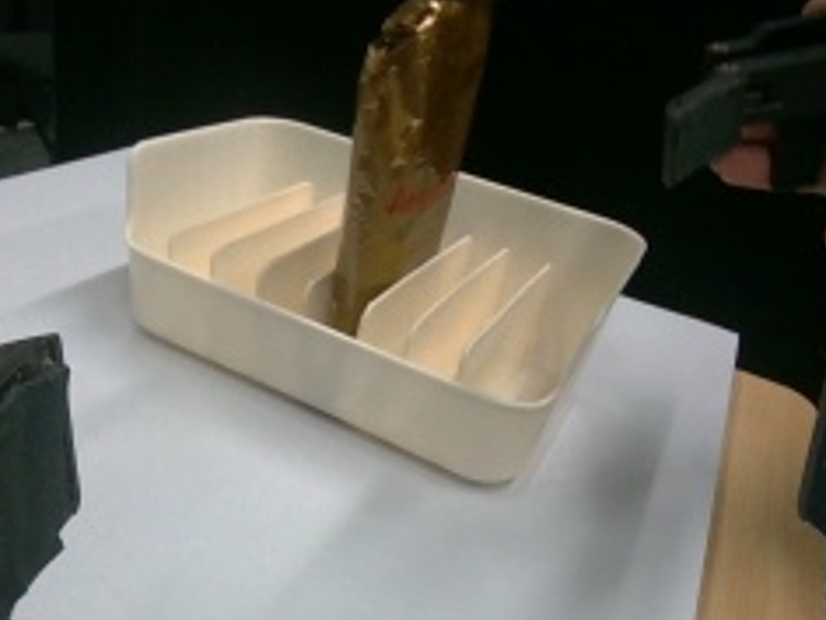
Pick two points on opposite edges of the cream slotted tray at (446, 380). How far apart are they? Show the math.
Real size ≈ 24.1 cm
Edge pixels: (132, 214), (577, 362)
Size in pixels = √((577 - 132)² + (362 - 214)²) = 469 px
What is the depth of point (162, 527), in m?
0.277
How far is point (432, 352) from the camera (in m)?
0.328
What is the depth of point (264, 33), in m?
1.220
